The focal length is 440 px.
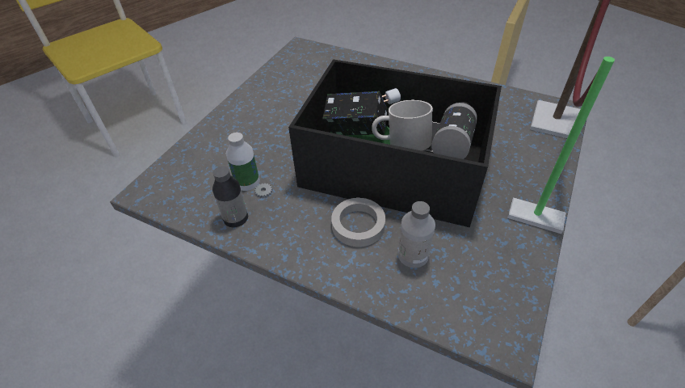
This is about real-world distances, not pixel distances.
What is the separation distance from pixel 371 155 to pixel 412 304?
28.4cm

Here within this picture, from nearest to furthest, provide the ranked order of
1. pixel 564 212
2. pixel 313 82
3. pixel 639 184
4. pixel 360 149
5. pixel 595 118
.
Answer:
pixel 360 149 < pixel 564 212 < pixel 313 82 < pixel 639 184 < pixel 595 118

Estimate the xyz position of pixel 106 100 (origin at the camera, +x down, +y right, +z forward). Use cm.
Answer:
(-54.7, -138.4, 257.9)

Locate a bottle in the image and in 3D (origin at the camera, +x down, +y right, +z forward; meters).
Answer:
(455, 131), at (-0.113, 0.204, 0.792)

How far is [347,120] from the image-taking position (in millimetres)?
938

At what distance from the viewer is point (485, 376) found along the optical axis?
4.780 feet

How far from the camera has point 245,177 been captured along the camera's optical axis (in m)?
0.951

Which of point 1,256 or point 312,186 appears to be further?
point 1,256

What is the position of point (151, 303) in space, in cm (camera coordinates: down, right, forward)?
(41.6, -72.6, 167.1)

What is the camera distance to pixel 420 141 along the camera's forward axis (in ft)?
2.908

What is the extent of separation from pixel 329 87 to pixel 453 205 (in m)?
0.397

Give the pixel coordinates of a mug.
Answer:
[408, 128]

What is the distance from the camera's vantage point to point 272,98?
1216 millimetres

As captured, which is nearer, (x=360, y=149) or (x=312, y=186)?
(x=360, y=149)

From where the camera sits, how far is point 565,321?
1.580 m

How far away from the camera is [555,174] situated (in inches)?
31.75

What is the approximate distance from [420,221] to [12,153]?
2.404 meters

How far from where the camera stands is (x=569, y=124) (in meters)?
1.084

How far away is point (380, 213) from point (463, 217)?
166 mm
